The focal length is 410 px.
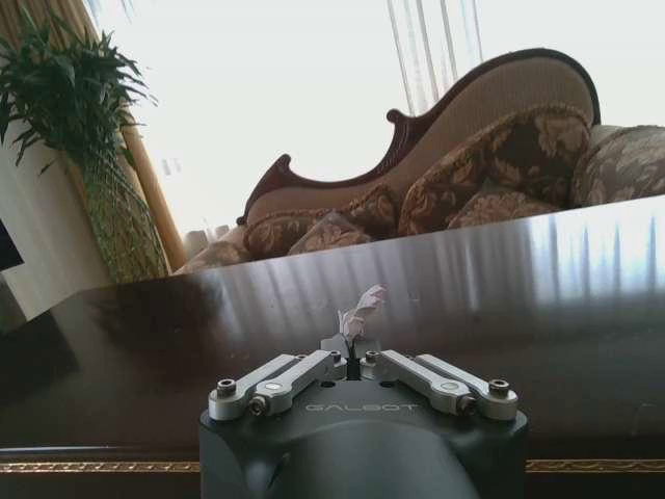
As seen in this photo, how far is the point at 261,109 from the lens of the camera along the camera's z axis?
249.2 centimetres

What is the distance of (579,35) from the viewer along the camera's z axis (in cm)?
206.3

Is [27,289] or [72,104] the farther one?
[27,289]

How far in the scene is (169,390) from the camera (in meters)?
0.445

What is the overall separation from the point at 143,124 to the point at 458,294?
2.691 meters

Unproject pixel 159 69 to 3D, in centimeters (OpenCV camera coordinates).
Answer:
(-105.8, -114.7, 253.1)

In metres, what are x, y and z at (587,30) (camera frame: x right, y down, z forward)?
(1.317, -1.125, 2.048)

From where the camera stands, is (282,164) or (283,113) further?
(283,113)

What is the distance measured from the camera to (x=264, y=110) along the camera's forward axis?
98.07 inches

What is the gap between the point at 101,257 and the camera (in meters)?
2.934

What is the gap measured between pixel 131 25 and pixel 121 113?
32.73 inches

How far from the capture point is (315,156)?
8.311ft

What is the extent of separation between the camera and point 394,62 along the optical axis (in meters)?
2.262

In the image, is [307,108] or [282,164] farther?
[307,108]

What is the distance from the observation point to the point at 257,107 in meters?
2.492

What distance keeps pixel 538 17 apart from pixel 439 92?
59.0 cm

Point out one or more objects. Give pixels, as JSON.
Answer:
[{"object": "small white crumpled paper scrap", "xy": [358, 310]}]

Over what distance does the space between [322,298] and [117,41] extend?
2729 mm
